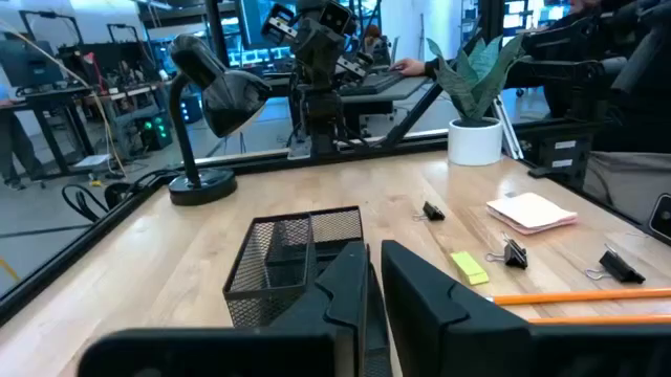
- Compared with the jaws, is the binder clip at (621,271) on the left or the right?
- Right.
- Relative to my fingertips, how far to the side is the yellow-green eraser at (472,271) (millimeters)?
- Right 129 millimeters.
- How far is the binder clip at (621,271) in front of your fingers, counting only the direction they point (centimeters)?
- ~18.2 centimeters.
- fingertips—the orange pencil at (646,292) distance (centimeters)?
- ~33.8 centimeters.
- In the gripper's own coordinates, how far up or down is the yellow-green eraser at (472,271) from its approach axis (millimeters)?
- Down 144 millimeters.
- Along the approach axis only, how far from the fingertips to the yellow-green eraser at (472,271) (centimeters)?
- ~20.9 centimeters.
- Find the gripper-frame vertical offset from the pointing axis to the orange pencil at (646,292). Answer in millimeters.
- Down 133 millimeters.
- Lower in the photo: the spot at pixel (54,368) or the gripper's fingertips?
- The spot at pixel (54,368).
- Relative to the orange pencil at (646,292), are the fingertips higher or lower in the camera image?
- Higher.
